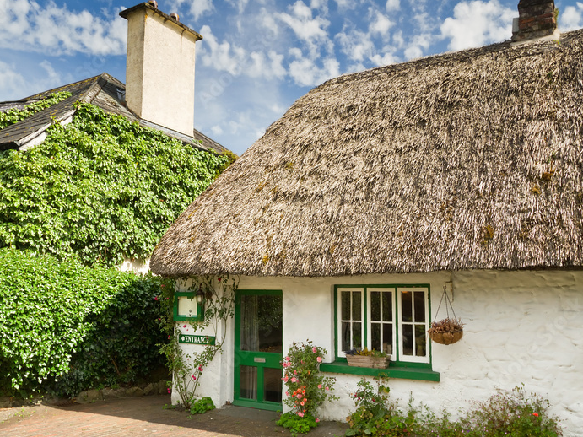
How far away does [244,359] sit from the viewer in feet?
26.7

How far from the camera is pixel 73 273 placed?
8847 mm

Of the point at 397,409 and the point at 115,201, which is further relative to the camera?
the point at 115,201

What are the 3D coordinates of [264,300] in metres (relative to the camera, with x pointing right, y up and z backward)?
(-0.45, -1.36, -8.10)

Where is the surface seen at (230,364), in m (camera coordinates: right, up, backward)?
(-1.02, -2.46, -8.20)

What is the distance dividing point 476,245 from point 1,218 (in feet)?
27.8

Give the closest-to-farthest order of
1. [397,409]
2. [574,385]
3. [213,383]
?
[574,385] < [397,409] < [213,383]

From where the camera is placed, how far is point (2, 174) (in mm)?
9549

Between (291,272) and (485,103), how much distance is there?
3.96 metres

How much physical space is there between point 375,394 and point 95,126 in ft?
27.7

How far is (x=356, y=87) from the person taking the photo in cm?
975

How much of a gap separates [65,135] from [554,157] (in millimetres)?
9324

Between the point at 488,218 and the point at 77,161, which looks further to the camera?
the point at 77,161

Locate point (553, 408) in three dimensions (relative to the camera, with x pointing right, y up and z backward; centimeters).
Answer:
(306, -222, -567)

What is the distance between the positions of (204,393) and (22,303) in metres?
3.27

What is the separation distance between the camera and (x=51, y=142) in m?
10.3

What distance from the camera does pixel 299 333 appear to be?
24.5ft

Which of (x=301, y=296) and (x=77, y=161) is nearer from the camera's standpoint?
(x=301, y=296)

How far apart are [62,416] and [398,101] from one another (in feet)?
25.2

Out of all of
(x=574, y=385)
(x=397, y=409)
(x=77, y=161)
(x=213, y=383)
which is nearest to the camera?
(x=574, y=385)

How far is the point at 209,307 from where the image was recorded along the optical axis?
8.29 m

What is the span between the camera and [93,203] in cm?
1054

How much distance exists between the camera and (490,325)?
613 centimetres
